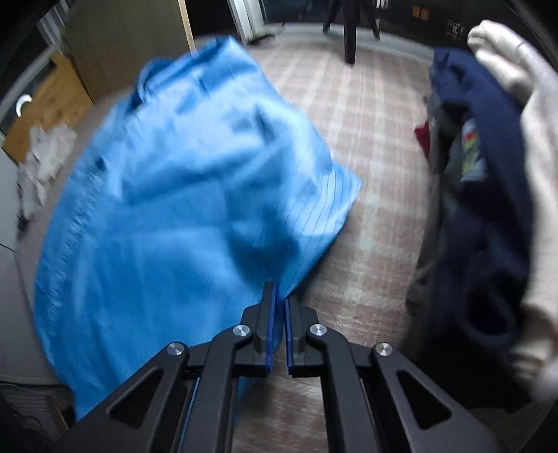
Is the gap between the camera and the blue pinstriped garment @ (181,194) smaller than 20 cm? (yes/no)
Yes.
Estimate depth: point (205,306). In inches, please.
5 in.
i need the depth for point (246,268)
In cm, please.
14 cm.
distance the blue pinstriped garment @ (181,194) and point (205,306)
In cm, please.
9 cm.
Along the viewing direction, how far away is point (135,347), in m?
0.13 m.
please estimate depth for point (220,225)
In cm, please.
15 cm.
